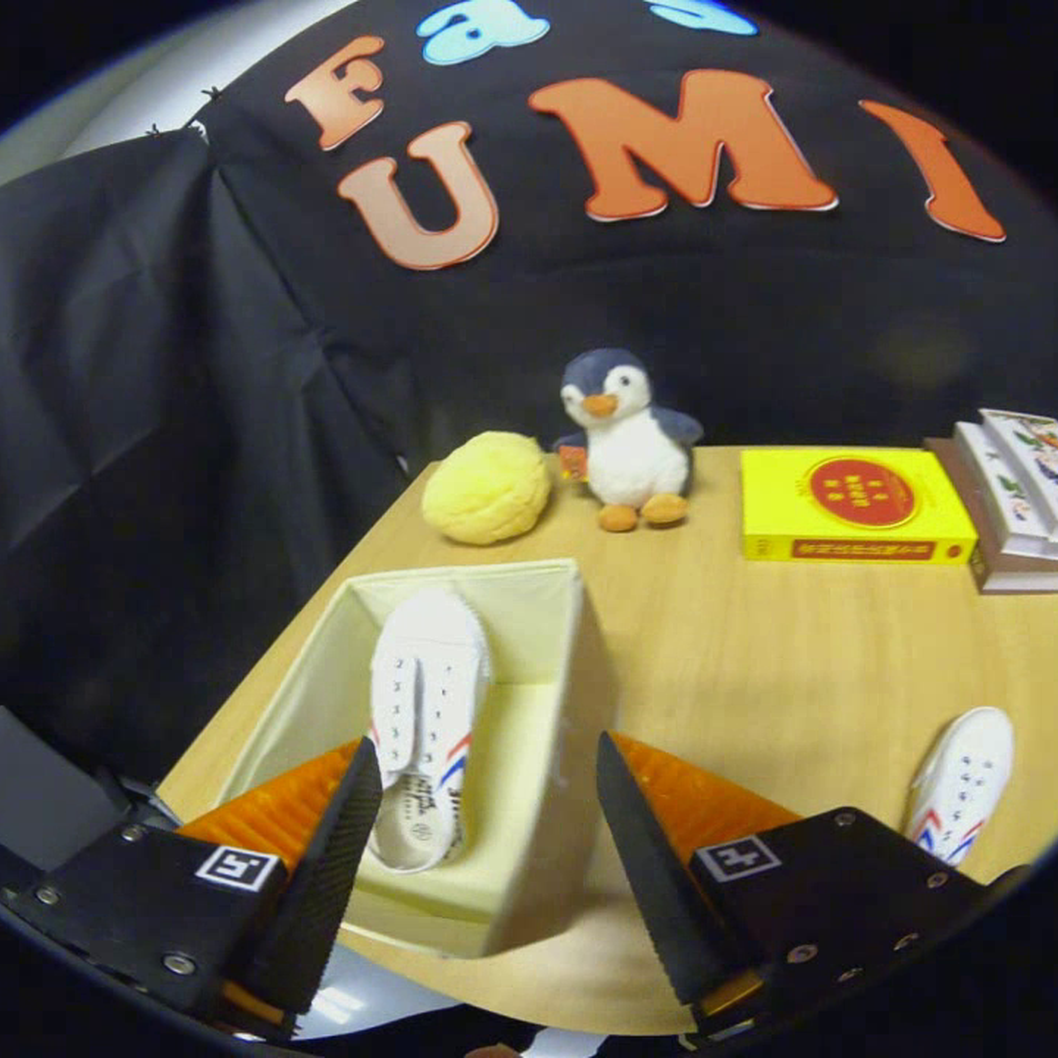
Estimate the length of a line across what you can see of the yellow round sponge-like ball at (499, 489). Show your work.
Physical span ~ 15.9 cm
Edge pixels: (425, 489), (553, 489)
Span in the image = 553 - 425 = 128 px
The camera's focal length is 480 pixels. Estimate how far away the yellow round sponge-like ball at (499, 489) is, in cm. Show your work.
Depth = focal length * physical span / span in the image = 480 * 15.9 / 128 = 59.6 cm
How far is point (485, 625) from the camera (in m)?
0.356
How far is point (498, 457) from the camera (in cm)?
58.1
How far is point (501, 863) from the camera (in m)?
0.295
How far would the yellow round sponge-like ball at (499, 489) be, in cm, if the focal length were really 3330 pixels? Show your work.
Depth = focal length * physical span / span in the image = 3330 * 15.9 / 128 = 413.6 cm
